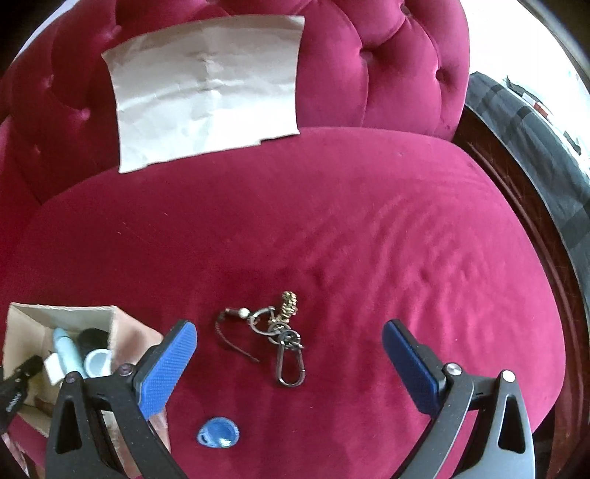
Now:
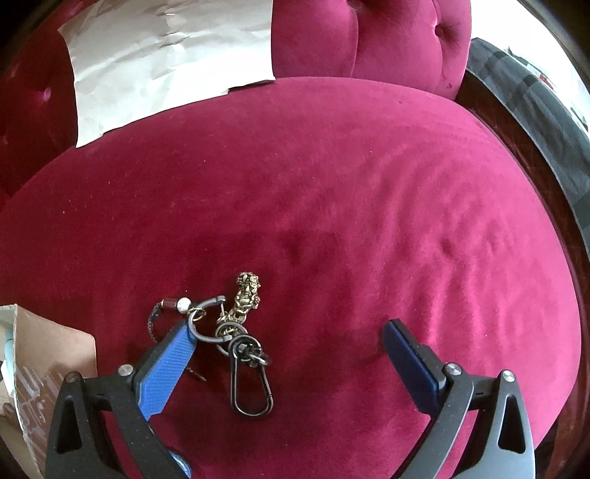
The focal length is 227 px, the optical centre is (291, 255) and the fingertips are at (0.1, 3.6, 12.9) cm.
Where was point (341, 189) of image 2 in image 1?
[350, 235]
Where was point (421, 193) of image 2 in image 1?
[408, 236]
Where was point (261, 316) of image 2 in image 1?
[298, 320]
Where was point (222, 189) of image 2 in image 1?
[264, 232]
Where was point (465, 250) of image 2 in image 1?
[440, 277]
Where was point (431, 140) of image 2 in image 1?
[422, 190]
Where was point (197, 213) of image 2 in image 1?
[246, 249]
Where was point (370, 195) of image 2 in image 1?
[370, 239]
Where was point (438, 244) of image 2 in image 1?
[418, 273]
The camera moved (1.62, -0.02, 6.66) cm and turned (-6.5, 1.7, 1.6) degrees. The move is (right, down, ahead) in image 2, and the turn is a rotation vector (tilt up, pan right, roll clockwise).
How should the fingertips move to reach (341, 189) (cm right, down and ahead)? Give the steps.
In image 1: (350, 235)
Lens distortion: too large to triangulate
Depth by eye ≈ 14.9 cm
Right of the camera ≈ 3.5 cm
Down from the camera ≈ -4.5 cm
From the fingertips = (right, down, depth) - fingertips = (3.5, -4.5, 14.9) - (0.1, 3.6, 12.9) = (3.4, -8.1, 2.0) cm
Between the fingers? no
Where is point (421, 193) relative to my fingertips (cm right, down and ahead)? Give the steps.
In image 1: (408, 236)
Lens distortion: too large to triangulate
Depth by eye ≈ 15.2 cm
Right of the camera ≈ 10.2 cm
Down from the camera ≈ -4.9 cm
From the fingertips = (right, down, depth) - fingertips = (10.2, -4.9, 15.2) - (0.1, 3.6, 12.9) = (10.1, -8.5, 2.3) cm
Between the fingers? no
